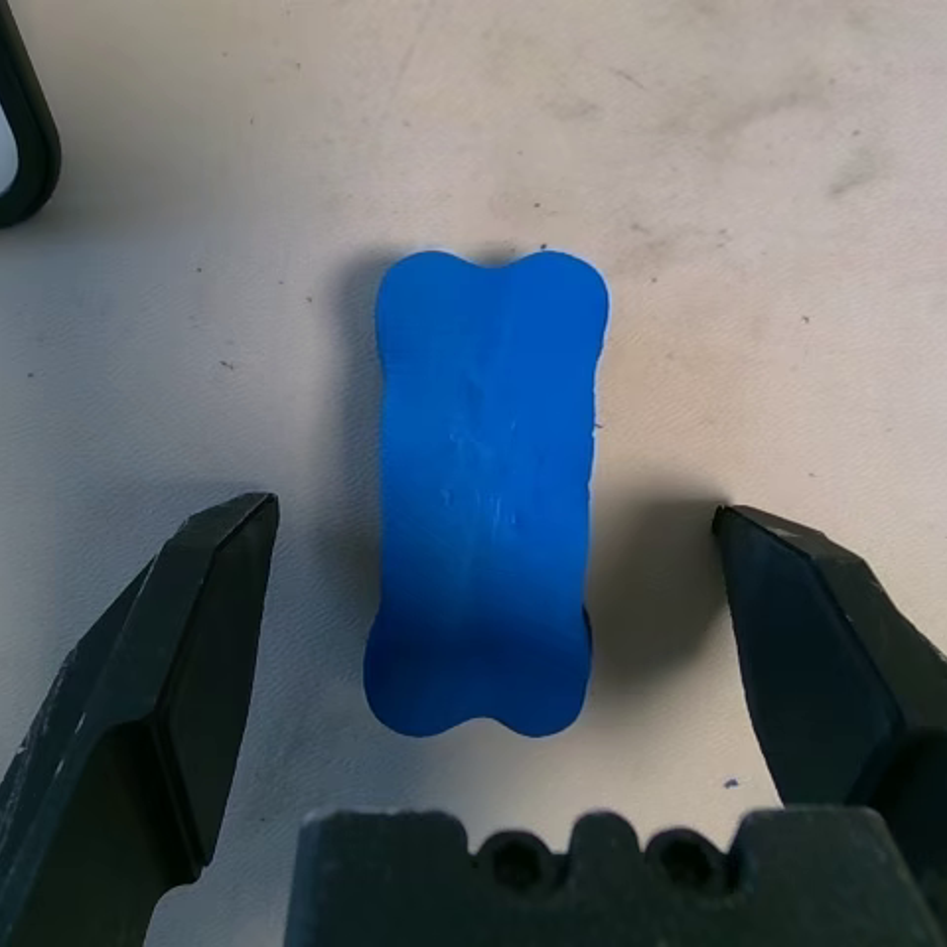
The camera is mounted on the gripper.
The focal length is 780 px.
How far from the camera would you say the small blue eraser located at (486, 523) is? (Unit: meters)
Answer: I'd say 0.105 meters.
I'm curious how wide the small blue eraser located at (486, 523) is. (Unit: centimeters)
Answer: 2.8 centimeters wide.
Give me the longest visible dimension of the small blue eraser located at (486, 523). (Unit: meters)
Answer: Roughly 0.061 meters.
